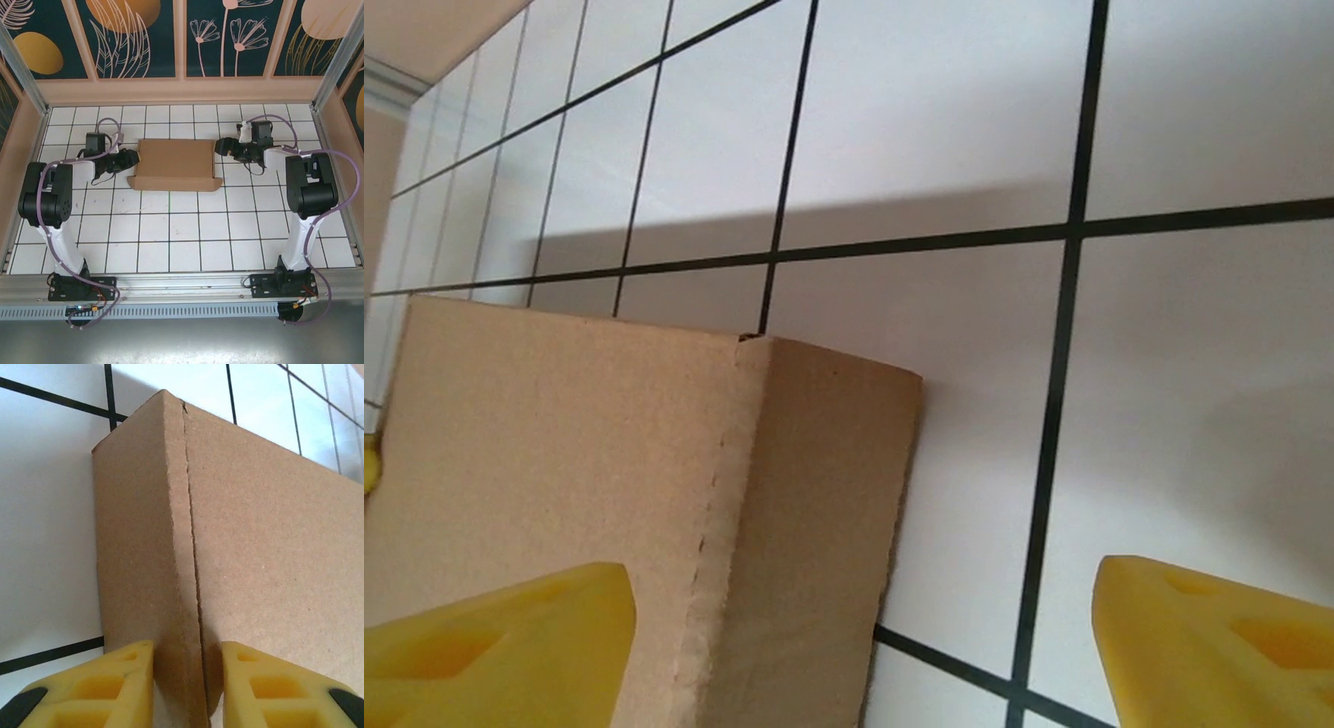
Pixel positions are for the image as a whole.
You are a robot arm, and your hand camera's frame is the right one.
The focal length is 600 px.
Which is closer to the camera if you compare the spot at pixel (1222, 356) and the box seen at (561, 456)? Answer in a sentence.
Comparing the spot at pixel (1222, 356) with the box seen at (561, 456), the nearer to the camera is the spot at pixel (1222, 356).

In terms of depth, which comes first from the camera: the spot at pixel (766, 559) or the spot at pixel (400, 500)? Answer in a sentence.
Of the spot at pixel (766, 559) and the spot at pixel (400, 500), the one in front from the camera's view is the spot at pixel (766, 559).

which of the spot at pixel (719, 104) and the spot at pixel (900, 419) does the camera see from farther away
Answer in a sentence.
Between the spot at pixel (719, 104) and the spot at pixel (900, 419), the object deeper in the scene is the spot at pixel (719, 104).

What's the depth to the spot at pixel (654, 217) (mm)? Answer in a sentence.
The range from the camera to the spot at pixel (654, 217) is 252 mm.

Estimate depth: the spot at pixel (611, 534). I need it in mm. Answer in a sentence.
The spot at pixel (611, 534) lies at roughly 140 mm from the camera.

